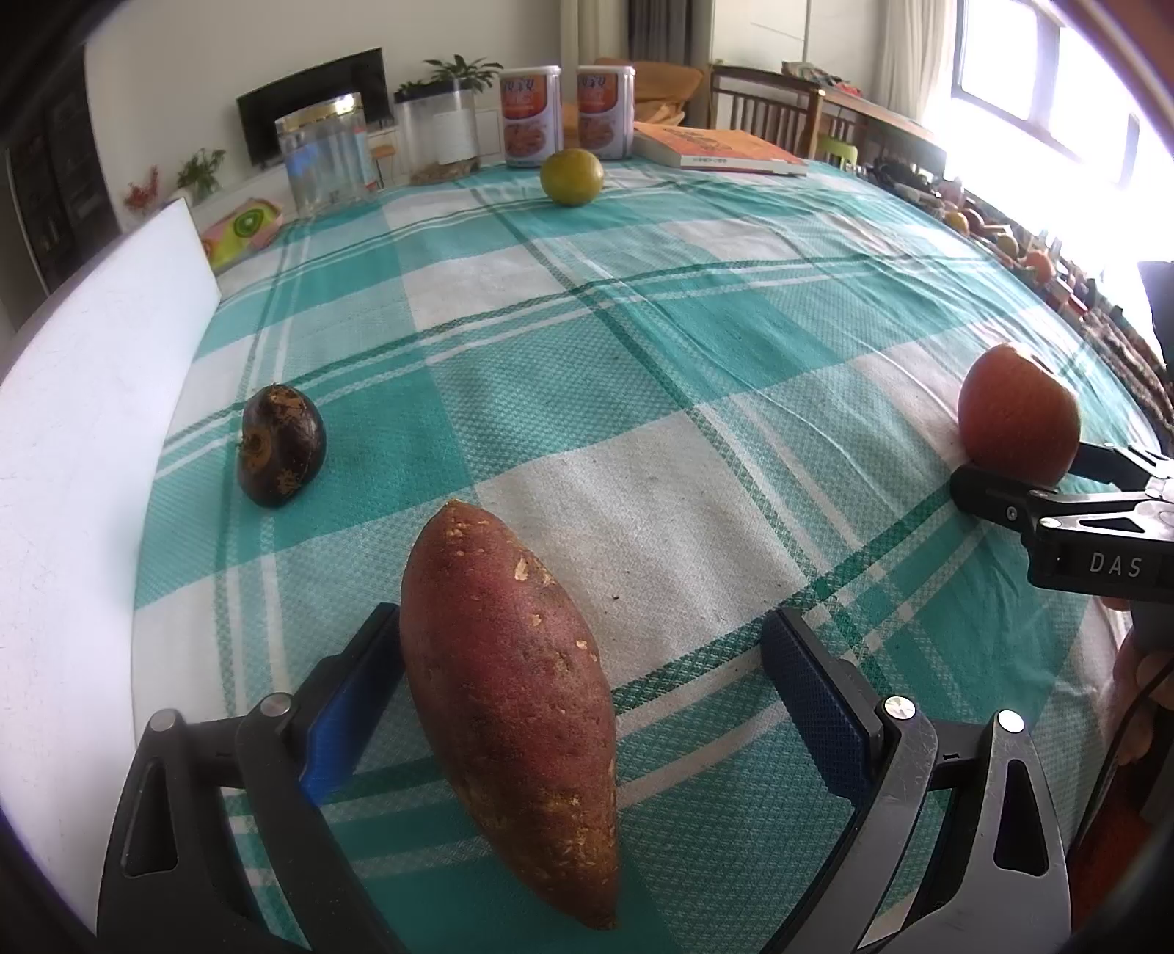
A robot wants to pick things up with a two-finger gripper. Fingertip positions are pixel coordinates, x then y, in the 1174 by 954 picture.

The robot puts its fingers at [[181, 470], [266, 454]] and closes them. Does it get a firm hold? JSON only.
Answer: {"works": false, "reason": "finger_hits_object"}

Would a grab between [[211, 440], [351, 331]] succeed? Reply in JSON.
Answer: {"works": false, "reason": "misses"}

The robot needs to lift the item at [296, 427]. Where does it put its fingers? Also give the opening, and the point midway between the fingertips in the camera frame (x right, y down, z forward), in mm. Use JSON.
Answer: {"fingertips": [[225, 514], [350, 410]], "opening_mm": 62, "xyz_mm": [-107, -9, 139]}

